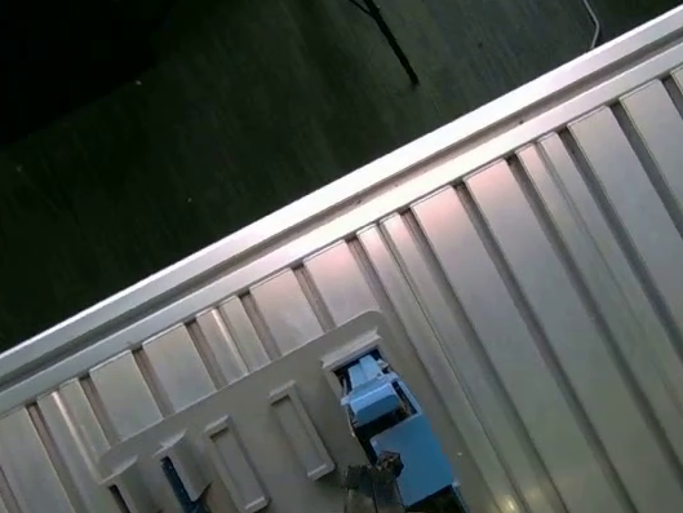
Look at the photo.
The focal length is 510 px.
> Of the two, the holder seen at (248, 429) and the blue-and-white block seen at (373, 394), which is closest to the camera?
blue-and-white block
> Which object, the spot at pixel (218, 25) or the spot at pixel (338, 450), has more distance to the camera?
spot at pixel (218, 25)
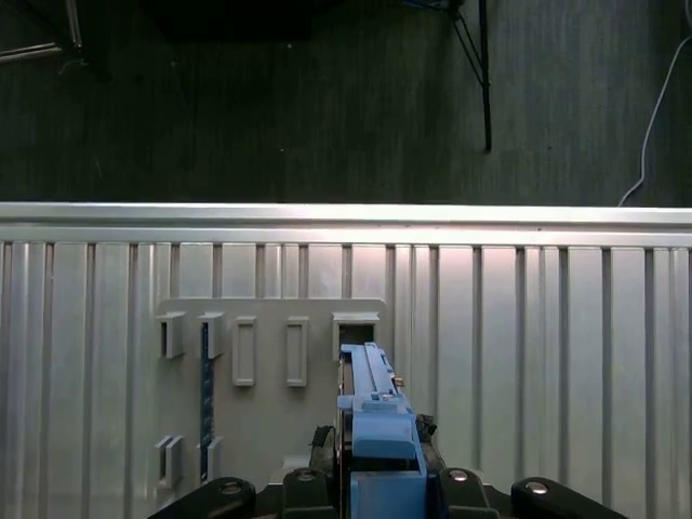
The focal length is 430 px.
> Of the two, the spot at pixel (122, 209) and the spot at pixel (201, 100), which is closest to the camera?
spot at pixel (122, 209)
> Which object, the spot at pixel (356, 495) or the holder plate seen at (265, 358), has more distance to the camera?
holder plate seen at (265, 358)
